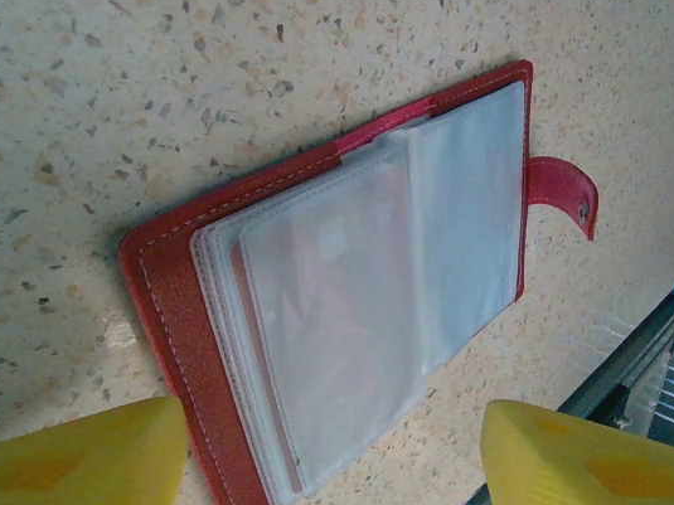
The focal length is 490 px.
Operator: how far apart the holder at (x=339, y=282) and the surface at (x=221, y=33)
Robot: The distance is about 6.6 cm.
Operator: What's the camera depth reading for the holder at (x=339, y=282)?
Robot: The holder at (x=339, y=282) sits about 12.9 cm away.
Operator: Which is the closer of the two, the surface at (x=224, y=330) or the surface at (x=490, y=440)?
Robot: It looks like the surface at (x=490, y=440) is nearer.
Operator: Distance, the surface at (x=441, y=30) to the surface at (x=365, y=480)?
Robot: Roughly 16.2 cm in a straight line.
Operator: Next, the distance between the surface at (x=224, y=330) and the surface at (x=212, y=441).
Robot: It's about 3.1 cm.
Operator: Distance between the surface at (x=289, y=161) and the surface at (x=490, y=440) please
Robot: My estimate is 7.2 cm.
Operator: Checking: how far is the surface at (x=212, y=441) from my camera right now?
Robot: I'd estimate 12.1 cm.
